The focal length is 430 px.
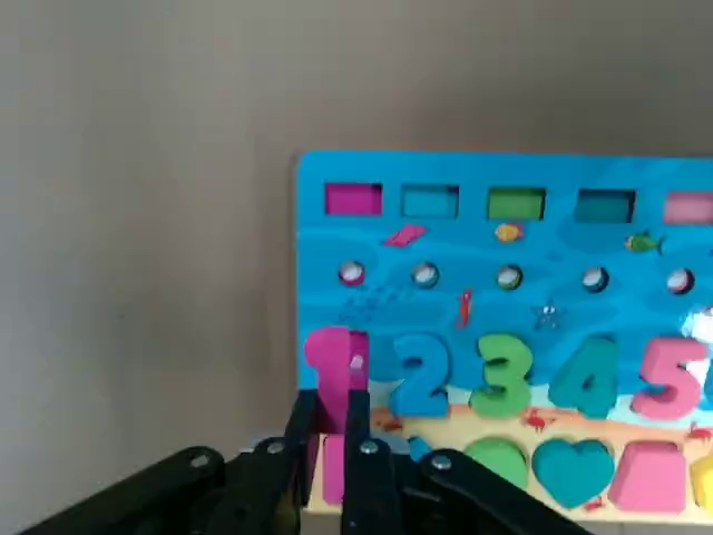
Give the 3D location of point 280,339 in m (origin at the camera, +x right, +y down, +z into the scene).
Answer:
(-0.037, 0.031, 0.204)

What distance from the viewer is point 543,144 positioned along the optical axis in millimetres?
181

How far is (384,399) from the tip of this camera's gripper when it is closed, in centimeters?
4.1

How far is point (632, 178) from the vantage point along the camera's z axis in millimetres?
169

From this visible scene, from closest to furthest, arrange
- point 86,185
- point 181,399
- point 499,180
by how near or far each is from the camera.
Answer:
1. point 499,180
2. point 86,185
3. point 181,399

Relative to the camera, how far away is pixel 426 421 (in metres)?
0.19

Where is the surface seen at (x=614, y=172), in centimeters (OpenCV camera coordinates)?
(10.1, -4.0, 16.9)

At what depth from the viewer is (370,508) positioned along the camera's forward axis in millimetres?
79

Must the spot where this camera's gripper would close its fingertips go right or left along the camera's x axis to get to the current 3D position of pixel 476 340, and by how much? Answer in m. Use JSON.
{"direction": "right", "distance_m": 0.058}

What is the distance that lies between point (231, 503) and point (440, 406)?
0.12m

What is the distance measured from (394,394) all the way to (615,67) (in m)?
0.16

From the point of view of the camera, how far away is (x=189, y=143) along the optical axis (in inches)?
7.34

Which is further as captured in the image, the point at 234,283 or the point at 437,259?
the point at 234,283

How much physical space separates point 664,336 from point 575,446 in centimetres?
6.2

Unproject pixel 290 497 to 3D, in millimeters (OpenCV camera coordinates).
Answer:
(-16, 54, 103)

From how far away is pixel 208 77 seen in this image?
0.18 m

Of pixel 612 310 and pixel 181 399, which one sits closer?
pixel 612 310

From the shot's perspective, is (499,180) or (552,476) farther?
(552,476)

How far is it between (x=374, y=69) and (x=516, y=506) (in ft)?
0.53

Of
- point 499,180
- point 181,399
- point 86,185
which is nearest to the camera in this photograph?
point 499,180

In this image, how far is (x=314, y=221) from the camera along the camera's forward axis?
0.18 meters

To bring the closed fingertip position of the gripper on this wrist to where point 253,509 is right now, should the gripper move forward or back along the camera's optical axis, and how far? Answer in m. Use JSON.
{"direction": "back", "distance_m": 0.076}

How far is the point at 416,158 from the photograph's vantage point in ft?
0.56

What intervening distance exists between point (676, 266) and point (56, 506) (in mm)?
319

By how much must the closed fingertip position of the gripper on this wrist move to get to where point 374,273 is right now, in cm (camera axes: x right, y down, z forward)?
(1.5, -5.1, 2.3)

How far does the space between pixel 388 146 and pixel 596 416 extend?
0.15 m

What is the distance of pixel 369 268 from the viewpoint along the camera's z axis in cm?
17.9
